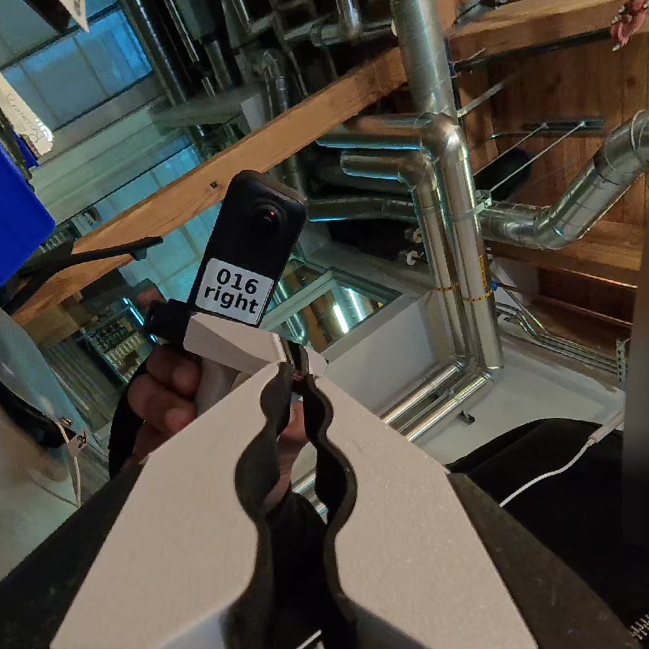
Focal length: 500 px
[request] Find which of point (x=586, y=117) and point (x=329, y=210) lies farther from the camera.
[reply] Point (x=329, y=210) is deeper.
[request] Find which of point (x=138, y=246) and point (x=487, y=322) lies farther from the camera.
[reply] Point (x=487, y=322) is deeper.
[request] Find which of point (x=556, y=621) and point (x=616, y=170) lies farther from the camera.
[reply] Point (x=616, y=170) is deeper.
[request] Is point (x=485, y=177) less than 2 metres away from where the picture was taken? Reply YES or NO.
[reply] NO
